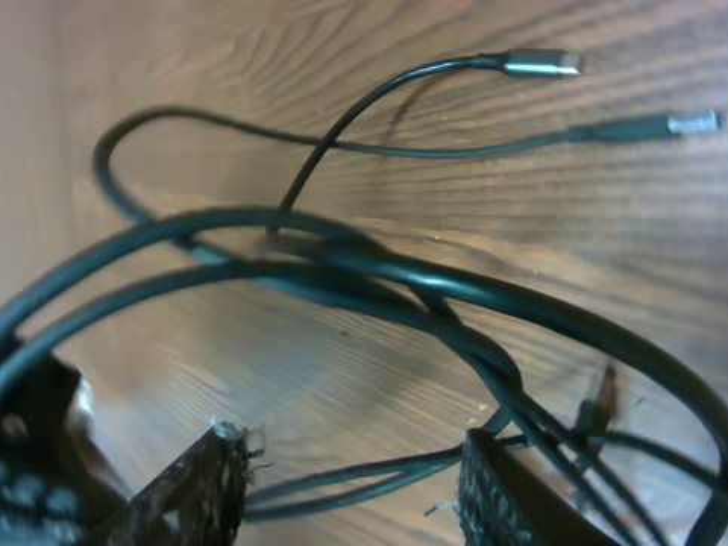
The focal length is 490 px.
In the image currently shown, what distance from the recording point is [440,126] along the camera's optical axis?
24.2cm

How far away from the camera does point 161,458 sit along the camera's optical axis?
0.593m

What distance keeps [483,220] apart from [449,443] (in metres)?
0.121

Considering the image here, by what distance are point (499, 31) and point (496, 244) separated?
94 mm

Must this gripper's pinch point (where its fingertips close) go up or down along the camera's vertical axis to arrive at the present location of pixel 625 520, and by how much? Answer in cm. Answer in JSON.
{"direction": "down", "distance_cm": 6.7}

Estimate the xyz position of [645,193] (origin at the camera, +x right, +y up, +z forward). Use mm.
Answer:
(104, 29, 181)

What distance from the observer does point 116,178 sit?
1.898ft

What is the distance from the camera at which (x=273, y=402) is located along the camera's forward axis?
15.19 inches

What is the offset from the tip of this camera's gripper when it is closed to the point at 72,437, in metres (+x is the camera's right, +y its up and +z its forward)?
(-0.094, -0.019, 0.064)

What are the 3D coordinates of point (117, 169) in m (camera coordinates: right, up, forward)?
(-0.289, 0.122, 0.571)

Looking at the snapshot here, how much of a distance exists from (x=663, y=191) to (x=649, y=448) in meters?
0.099

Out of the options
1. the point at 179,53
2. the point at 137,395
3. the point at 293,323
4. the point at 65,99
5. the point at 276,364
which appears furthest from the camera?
the point at 65,99

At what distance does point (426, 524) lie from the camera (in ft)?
0.931

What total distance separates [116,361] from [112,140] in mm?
303

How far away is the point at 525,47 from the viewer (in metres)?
0.206

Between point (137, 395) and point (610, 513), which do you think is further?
point (137, 395)

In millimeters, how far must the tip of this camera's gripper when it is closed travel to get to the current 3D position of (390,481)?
228

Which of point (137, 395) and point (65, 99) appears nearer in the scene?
point (137, 395)

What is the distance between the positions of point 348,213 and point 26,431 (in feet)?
0.641

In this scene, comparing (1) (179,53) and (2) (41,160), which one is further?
(2) (41,160)

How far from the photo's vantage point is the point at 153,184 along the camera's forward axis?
1.640ft

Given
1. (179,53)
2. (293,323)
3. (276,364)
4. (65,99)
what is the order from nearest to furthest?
(293,323) → (276,364) → (179,53) → (65,99)

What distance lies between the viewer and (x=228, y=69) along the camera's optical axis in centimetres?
37.1

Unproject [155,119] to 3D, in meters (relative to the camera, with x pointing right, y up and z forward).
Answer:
(-0.204, 0.151, 0.477)

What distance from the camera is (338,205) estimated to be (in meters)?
0.302

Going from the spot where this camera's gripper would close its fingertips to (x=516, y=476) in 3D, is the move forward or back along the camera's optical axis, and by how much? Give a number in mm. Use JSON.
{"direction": "back", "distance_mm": 22}

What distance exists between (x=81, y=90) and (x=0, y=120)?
0.413 ft
